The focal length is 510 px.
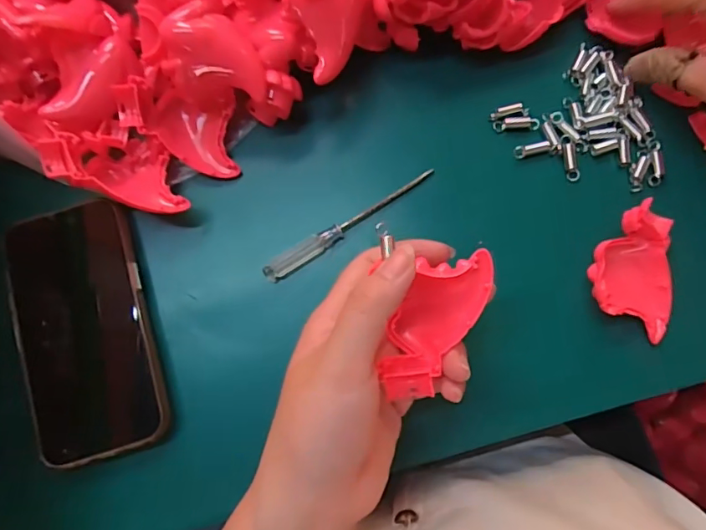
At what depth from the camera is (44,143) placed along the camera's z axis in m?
0.28

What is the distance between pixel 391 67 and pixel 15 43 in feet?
0.73

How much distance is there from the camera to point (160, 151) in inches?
12.13

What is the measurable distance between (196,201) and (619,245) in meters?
0.26

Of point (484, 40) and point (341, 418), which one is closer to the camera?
point (341, 418)

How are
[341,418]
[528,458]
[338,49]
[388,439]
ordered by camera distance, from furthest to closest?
[528,458]
[338,49]
[388,439]
[341,418]

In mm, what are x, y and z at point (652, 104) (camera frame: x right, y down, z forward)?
(189, -102, 315)

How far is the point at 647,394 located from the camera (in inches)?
11.21

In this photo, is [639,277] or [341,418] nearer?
[341,418]

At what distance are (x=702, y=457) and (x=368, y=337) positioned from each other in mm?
852

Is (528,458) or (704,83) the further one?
(528,458)

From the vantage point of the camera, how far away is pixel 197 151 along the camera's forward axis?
31.4cm

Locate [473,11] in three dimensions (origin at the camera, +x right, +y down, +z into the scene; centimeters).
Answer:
(7.2, -15.2, 30.1)

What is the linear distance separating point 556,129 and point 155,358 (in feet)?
0.91

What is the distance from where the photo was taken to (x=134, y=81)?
293 mm

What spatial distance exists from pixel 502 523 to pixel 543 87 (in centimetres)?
25.6

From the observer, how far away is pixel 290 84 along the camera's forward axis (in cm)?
29.5

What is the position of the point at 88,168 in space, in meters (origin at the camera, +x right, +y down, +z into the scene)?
(-0.156, -0.057, 0.304)

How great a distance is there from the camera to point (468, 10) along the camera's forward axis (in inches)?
11.85

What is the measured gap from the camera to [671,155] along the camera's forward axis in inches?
12.06

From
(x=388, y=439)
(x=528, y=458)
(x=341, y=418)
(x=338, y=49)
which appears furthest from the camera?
(x=528, y=458)

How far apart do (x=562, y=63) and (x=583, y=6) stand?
0.04m

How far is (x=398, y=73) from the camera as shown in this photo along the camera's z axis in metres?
0.33
